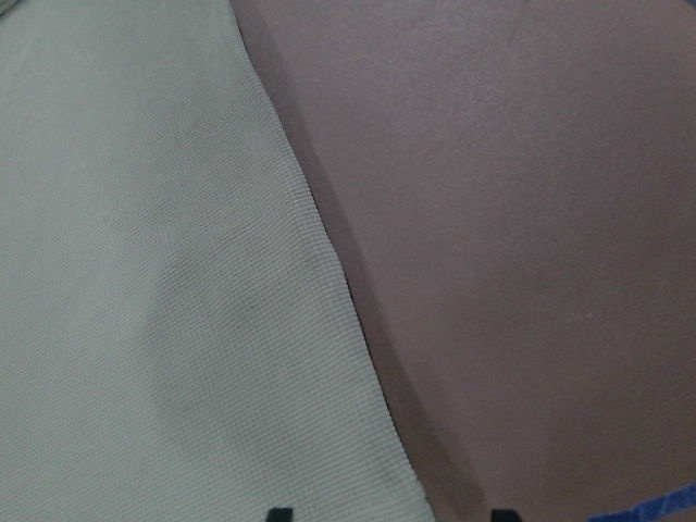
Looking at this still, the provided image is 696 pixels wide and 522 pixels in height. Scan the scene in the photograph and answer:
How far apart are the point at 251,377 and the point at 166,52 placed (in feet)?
0.57

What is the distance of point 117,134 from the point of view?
0.852 ft

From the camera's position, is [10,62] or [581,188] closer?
[581,188]

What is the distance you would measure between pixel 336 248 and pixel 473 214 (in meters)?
0.06

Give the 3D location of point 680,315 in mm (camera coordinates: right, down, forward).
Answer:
(104, 18, 158)

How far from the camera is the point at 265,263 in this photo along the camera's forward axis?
21.0cm

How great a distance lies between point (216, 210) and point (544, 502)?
17.0 cm

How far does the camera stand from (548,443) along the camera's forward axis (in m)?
0.16

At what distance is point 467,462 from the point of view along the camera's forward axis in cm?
17.1

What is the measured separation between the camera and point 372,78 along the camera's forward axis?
8.44 inches

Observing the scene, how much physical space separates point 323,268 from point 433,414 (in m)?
0.07

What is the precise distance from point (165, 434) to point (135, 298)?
0.06 m

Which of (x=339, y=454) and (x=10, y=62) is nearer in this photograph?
(x=339, y=454)

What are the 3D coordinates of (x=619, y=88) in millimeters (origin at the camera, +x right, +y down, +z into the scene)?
(96, -61, 178)

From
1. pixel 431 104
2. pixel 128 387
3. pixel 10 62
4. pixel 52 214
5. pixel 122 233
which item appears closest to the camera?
pixel 431 104

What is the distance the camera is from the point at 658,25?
17.8 cm

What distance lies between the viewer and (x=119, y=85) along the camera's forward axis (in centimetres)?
26.7

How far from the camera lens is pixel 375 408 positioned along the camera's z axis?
18.0 centimetres

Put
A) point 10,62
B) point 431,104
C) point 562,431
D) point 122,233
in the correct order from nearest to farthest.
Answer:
point 562,431
point 431,104
point 122,233
point 10,62

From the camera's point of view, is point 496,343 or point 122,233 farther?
point 122,233

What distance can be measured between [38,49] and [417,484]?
316 millimetres

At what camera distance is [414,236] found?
0.635ft

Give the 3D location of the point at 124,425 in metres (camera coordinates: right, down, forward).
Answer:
(-0.099, 0.073, 0.220)
